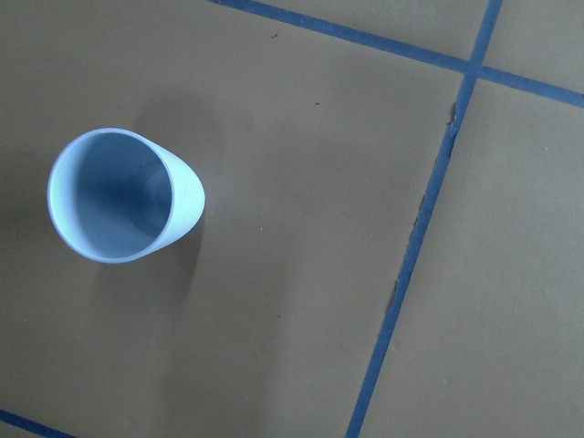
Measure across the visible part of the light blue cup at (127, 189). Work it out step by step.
True size: about 7.9 cm
Opposite edges: (89, 258), (153, 142)
Apparent size = sqrt((153 - 89)^2 + (258 - 142)^2) = 132 px
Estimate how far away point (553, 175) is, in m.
0.329
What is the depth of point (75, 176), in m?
0.267
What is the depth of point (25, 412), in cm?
36.7
